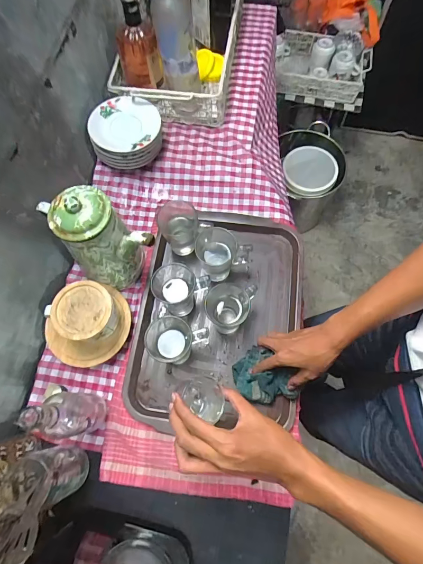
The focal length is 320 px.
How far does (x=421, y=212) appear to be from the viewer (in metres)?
1.54

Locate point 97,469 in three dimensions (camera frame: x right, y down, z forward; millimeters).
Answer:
(-194, 319, 542)

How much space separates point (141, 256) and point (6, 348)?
28.5cm

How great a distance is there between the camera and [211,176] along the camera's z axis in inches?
27.60

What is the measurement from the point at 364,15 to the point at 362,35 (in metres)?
0.11

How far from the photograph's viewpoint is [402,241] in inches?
58.58

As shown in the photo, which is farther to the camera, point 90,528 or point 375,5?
point 375,5

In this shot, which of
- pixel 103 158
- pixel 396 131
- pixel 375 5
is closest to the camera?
pixel 103 158

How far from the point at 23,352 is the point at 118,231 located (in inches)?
11.52

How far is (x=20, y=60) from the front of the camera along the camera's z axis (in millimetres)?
471

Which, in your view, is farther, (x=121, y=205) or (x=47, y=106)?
(x=121, y=205)

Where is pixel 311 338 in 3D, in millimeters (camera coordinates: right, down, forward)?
(151, 85, 483)

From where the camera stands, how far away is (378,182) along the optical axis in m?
1.62

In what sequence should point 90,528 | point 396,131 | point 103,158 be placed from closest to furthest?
point 90,528 → point 103,158 → point 396,131

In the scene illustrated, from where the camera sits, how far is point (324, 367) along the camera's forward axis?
47.3 cm

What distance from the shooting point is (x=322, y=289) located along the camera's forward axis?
1403mm

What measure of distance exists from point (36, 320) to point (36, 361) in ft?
0.27

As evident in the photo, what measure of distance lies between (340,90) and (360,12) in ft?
1.25

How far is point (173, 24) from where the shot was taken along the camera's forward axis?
0.57 metres

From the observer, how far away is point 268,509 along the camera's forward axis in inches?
20.03

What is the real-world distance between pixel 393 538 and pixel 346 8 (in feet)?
5.74

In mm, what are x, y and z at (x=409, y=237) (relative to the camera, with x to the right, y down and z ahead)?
(926, -206, 1489)

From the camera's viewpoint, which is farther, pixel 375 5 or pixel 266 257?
pixel 375 5
